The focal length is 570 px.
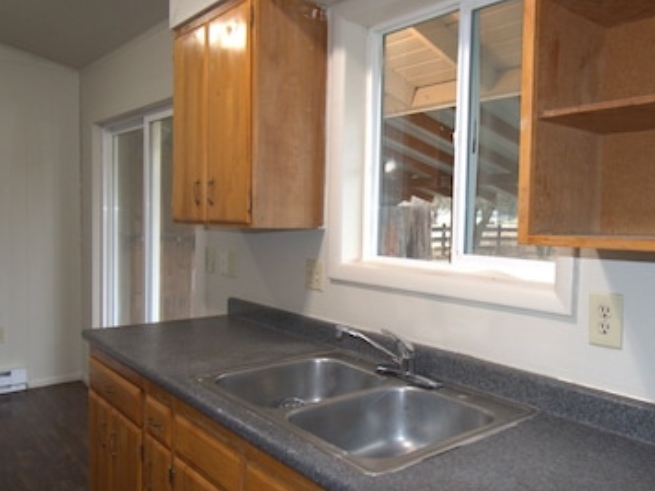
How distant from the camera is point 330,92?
2094mm

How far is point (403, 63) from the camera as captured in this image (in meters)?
2.05

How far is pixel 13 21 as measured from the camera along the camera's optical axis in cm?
380

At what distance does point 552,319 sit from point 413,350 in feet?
1.54

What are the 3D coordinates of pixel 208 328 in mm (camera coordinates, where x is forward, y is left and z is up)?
(2391, 472, -340)

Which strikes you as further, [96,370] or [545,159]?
[96,370]

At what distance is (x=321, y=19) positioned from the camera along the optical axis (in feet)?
6.86

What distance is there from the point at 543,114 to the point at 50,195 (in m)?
4.30

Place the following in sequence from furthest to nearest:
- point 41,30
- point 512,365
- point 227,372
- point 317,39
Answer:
1. point 41,30
2. point 317,39
3. point 227,372
4. point 512,365

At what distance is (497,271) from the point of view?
1.64 meters

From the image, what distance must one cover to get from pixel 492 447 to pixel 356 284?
3.11ft

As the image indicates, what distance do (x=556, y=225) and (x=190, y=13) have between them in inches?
68.4

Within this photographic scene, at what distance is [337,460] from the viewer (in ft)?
3.57

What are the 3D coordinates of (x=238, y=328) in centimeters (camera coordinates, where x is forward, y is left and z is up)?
(240, 36, -34)

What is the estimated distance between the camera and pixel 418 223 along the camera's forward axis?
1975mm

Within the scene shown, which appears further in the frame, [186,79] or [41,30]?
[41,30]

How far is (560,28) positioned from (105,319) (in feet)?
13.0

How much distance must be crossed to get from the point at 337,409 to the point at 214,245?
1565 mm

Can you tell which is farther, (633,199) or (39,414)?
(39,414)

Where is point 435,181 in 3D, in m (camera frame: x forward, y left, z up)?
(1.91, -0.37, 0.22)

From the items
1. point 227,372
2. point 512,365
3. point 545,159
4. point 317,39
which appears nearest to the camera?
point 545,159

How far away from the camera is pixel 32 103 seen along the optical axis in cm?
448

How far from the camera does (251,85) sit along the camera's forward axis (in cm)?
192
